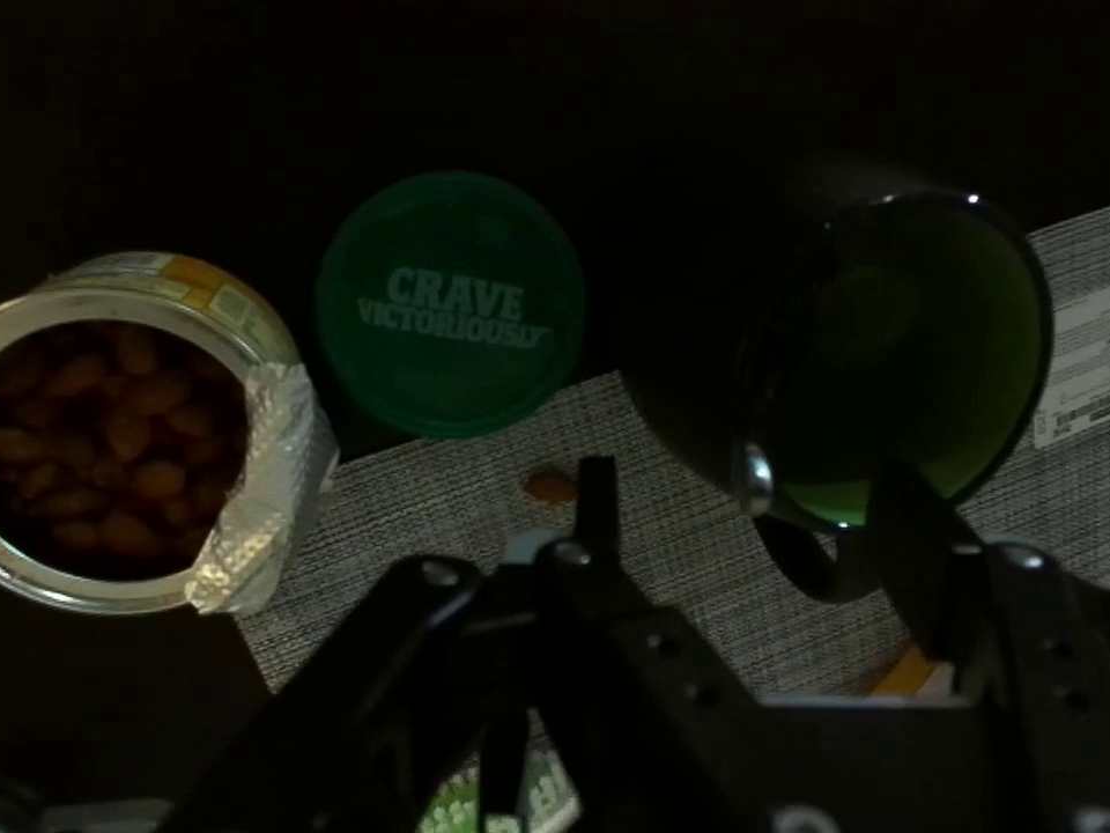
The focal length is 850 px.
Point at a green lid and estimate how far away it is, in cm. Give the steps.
Position in the image: (450, 307)
Edges: (315, 306), (584, 306)
Size in pixels = 584 − 315 = 269 px
Actual size ≈ 8.5 cm
Depth = focal length × actual size / size in pixels = 850 × 8.5 / 269 = 26.9 cm
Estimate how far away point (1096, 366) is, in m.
0.36
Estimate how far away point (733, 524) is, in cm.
33.2
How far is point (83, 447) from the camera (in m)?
0.23
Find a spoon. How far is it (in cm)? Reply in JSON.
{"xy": [755, 477], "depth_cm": 14.7}
